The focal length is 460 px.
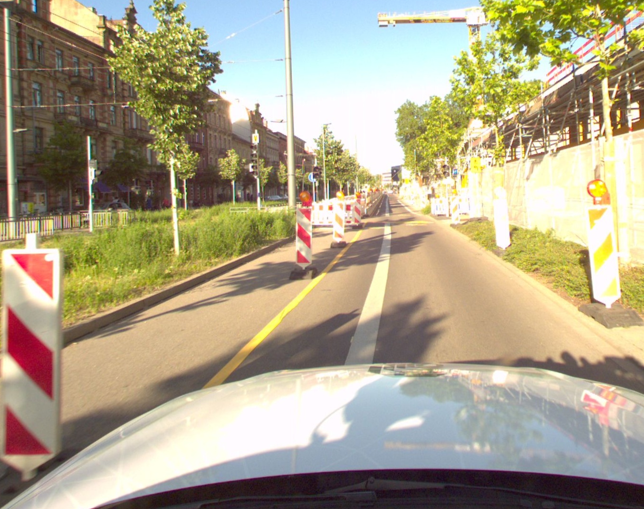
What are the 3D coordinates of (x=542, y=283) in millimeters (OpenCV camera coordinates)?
(3429, 465, 6823)

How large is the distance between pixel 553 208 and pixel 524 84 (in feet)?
18.6

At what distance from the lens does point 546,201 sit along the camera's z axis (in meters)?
11.3

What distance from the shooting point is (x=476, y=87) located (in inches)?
556

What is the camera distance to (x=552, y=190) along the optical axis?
35.6 feet

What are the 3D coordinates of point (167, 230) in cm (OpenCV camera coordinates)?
(-398, -70, 1321)

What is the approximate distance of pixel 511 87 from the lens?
45.8 feet

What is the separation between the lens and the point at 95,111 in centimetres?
4980

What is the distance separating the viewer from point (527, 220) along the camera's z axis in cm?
1274

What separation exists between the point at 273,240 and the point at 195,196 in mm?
62143

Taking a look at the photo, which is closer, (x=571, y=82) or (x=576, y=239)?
(x=576, y=239)

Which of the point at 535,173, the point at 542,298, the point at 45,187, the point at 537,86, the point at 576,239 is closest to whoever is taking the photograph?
the point at 542,298

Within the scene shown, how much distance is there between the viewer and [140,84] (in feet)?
35.7

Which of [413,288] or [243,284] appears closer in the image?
[413,288]

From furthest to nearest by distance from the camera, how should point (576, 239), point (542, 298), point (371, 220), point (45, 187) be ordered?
point (45, 187), point (371, 220), point (576, 239), point (542, 298)

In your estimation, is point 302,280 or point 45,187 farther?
point 45,187

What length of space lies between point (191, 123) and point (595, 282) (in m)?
9.19

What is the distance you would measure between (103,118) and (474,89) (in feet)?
152

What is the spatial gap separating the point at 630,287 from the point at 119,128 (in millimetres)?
56269

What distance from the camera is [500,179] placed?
14.9 meters

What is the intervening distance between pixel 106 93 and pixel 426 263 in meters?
50.9

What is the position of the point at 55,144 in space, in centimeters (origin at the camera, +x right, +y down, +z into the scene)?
(-1959, -839, 3783)

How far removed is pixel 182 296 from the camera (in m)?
7.55
